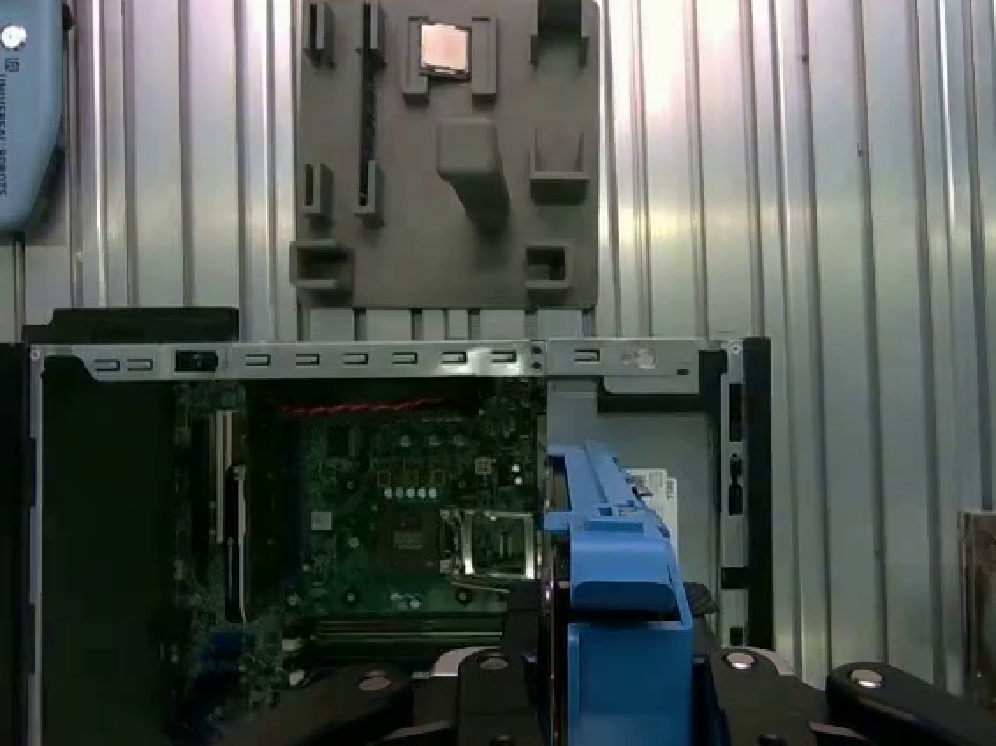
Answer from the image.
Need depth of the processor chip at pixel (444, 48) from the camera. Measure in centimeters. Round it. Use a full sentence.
The processor chip at pixel (444, 48) sits 47 centimeters from the camera.
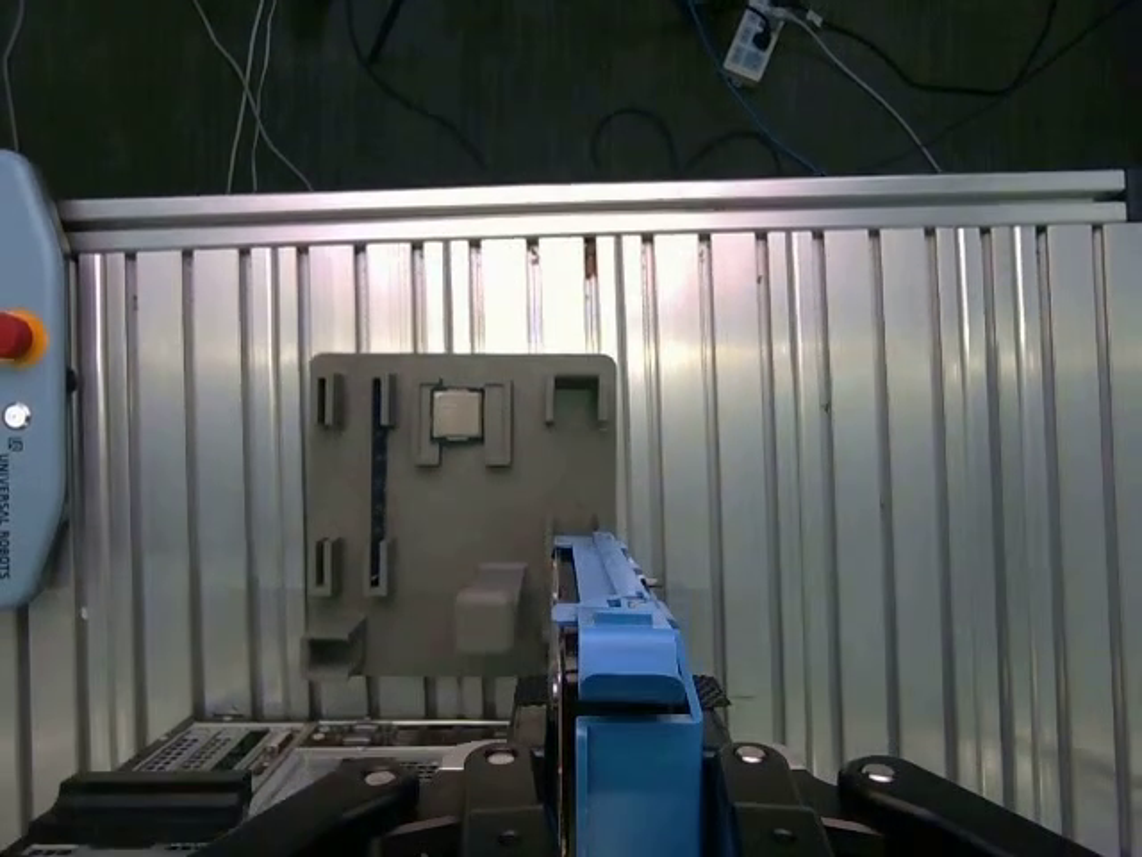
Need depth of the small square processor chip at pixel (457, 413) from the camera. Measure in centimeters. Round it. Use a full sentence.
The small square processor chip at pixel (457, 413) sits 47 centimeters from the camera.
